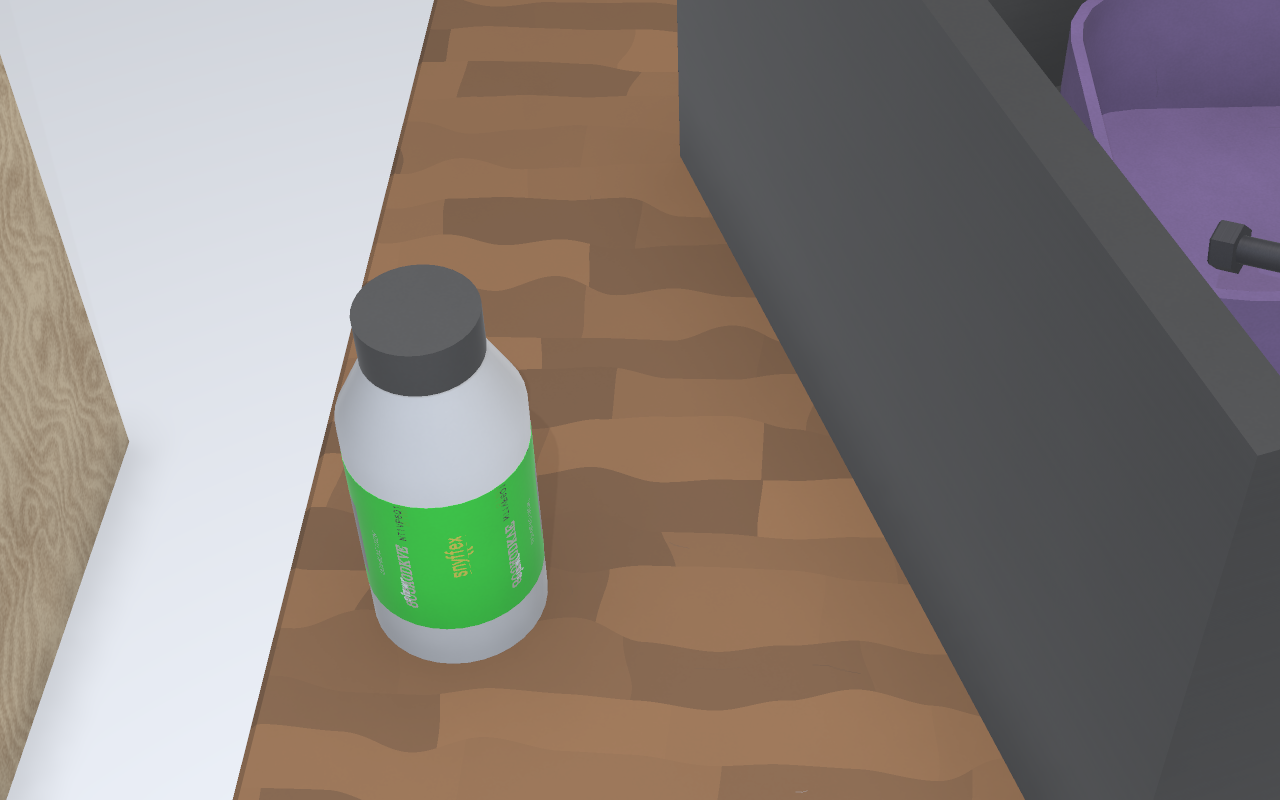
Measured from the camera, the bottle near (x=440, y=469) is 446 mm away.
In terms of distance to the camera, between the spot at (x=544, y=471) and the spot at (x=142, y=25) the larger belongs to the spot at (x=142, y=25).
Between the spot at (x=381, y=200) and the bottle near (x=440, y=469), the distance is 1134 mm.
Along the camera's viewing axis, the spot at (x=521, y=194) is 626 mm out.
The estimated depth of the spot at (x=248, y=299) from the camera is 1480 mm.
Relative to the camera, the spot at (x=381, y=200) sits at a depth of 1555 mm.
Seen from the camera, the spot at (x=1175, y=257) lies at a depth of 349 mm.
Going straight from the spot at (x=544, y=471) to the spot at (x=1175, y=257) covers 236 mm.
